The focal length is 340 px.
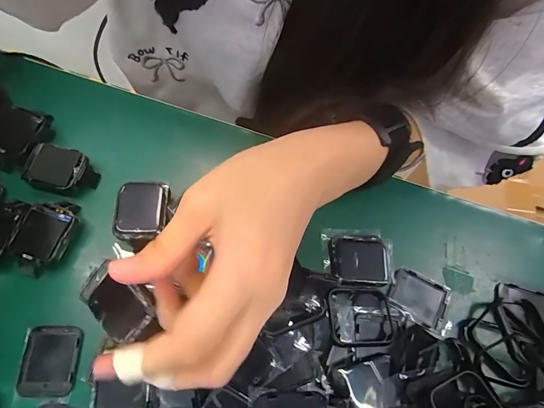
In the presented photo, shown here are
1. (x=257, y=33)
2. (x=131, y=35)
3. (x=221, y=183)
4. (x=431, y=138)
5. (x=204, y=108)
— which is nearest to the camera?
(x=221, y=183)

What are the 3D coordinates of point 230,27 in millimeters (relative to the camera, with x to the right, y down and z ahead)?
(-28, -118, 230)

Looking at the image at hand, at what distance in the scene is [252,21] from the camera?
0.221 m

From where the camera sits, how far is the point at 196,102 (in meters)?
0.360

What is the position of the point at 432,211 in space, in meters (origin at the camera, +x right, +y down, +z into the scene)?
(0.130, 0.006, 0.279)

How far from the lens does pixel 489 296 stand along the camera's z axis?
0.246 metres

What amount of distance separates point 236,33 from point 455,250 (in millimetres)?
223

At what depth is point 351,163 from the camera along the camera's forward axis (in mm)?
219

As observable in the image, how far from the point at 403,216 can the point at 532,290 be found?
10.2 cm

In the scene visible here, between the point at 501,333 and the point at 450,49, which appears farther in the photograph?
the point at 501,333

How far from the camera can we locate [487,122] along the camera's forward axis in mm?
211

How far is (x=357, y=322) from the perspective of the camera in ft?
0.721

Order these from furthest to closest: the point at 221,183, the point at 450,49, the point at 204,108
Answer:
the point at 204,108 → the point at 450,49 → the point at 221,183

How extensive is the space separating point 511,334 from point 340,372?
11.2 cm

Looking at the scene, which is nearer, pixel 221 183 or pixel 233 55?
pixel 221 183

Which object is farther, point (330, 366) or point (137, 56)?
point (137, 56)

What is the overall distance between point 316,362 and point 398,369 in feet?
0.167

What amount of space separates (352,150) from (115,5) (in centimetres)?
20.8

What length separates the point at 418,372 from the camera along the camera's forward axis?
0.681ft

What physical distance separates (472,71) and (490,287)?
0.153 m

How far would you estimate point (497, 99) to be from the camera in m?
0.198

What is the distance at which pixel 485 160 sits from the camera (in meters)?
0.274

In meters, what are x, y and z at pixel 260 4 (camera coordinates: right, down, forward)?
(-0.007, -0.123, 0.212)
